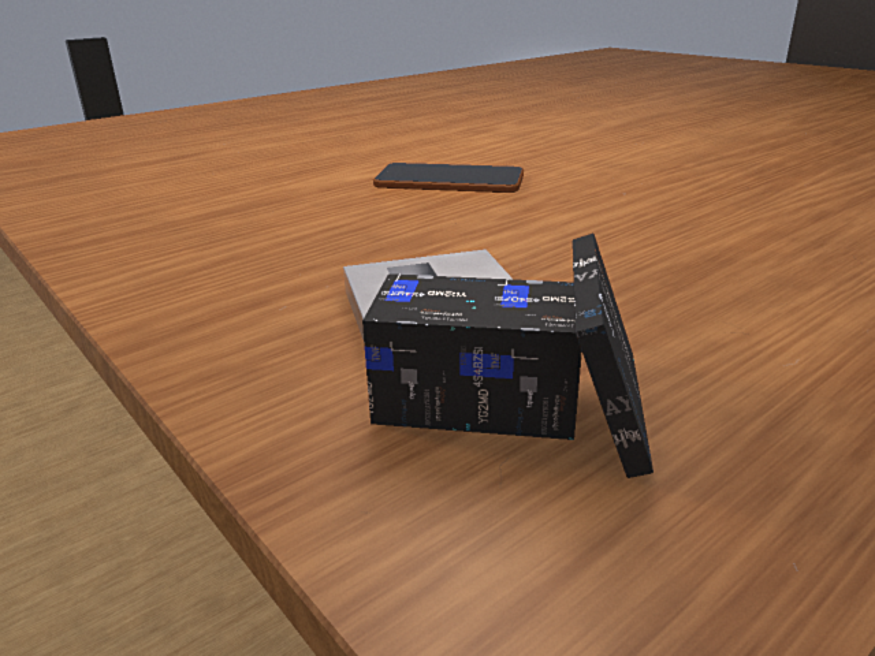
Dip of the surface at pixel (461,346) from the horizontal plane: 90 deg
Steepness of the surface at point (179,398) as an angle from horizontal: 0 deg
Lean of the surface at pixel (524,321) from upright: 90 deg
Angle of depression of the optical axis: 28 deg
